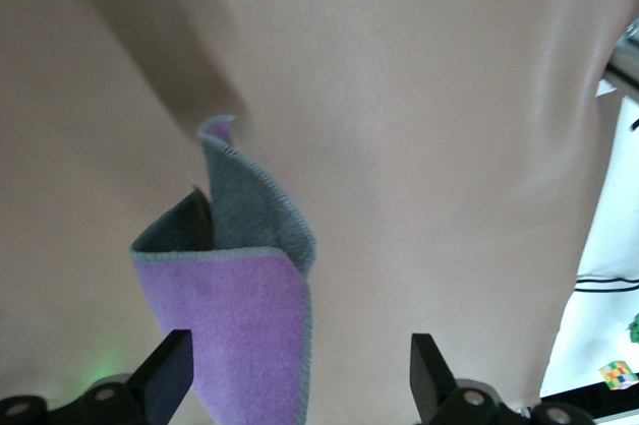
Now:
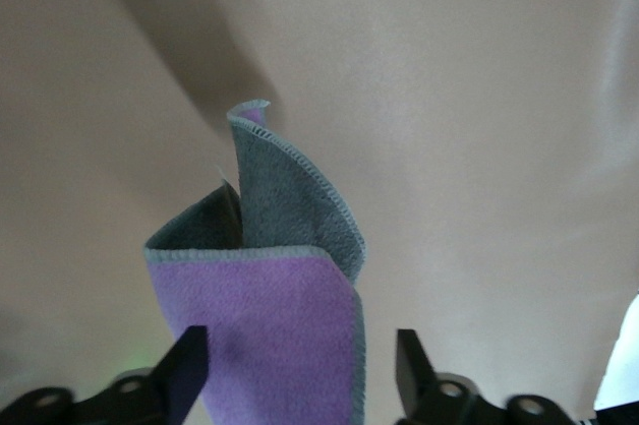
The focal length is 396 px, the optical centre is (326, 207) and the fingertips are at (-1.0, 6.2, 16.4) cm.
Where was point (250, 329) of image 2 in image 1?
[223, 315]
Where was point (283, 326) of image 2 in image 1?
[249, 311]
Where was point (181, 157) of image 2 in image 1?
[160, 161]
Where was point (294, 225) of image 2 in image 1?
[257, 230]
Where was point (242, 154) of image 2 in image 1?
[212, 168]
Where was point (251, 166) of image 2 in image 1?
[220, 179]
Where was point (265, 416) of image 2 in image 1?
[234, 381]
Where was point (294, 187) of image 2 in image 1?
[257, 198]
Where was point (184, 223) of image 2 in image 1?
[162, 226]
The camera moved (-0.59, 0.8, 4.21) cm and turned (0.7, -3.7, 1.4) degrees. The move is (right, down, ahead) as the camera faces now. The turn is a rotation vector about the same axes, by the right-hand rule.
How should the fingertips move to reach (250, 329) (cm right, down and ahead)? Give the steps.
In image 1: (223, 315)
Lens distortion: small
Corrected for the turn = (223, 315) rotated by (-0.7, 3.7, -1.4) degrees = (252, 321)
Shift in y = 321 - 329 = -8 px, too small to triangulate
Depth by eye ≈ 15.4 cm
Right of the camera = (x - centre x) * depth / focal length = (250 - 326) * 15.4 / 396 = -3.0 cm
Down from the camera = (y - centre y) * depth / focal length = (329 - 207) * 15.4 / 396 = 4.7 cm
Offset = (right, down, depth) - fingertips = (-3.0, 4.7, 15.4) - (-1.0, 6.2, 16.4) = (-2.0, -1.5, -1.0) cm
Between the fingers? maybe
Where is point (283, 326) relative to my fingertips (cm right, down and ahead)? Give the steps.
In image 1: (249, 311)
Lens distortion: small
Corrected for the turn = (249, 311) rotated by (-0.7, 3.7, -1.4) degrees = (278, 317)
Shift in y = 317 - 326 = -9 px, too small to triangulate
Depth by eye ≈ 15.0 cm
Right of the camera = (x - centre x) * depth / focal length = (283 - 326) * 15.0 / 396 = -1.6 cm
Down from the camera = (y - centre y) * depth / focal length = (326 - 207) * 15.0 / 396 = 4.5 cm
Offset = (right, down, depth) - fingertips = (-1.6, 4.5, 15.0) - (-1.0, 6.2, 16.4) = (-0.6, -1.7, -1.4) cm
Between the fingers? no
